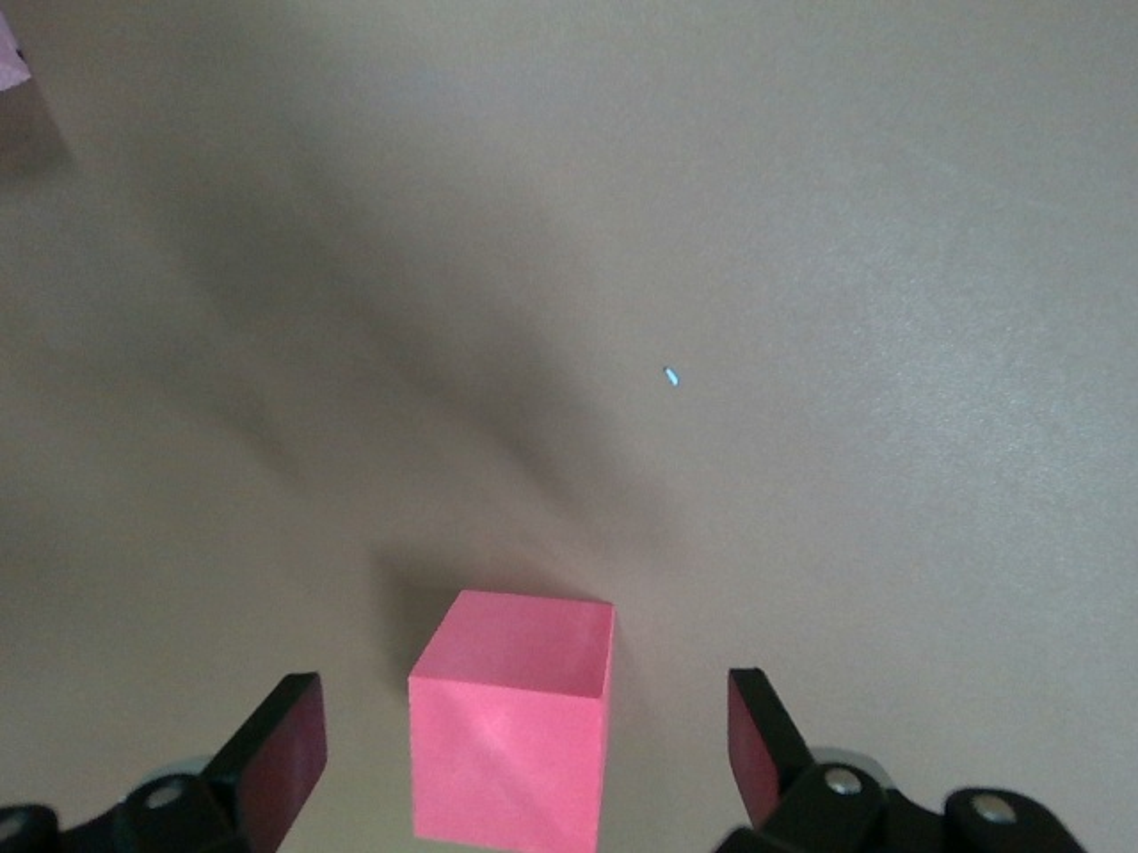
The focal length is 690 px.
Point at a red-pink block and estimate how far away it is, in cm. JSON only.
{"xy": [511, 674], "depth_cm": 20.3}
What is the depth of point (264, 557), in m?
0.267
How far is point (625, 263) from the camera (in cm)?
22.6
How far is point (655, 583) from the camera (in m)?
0.249
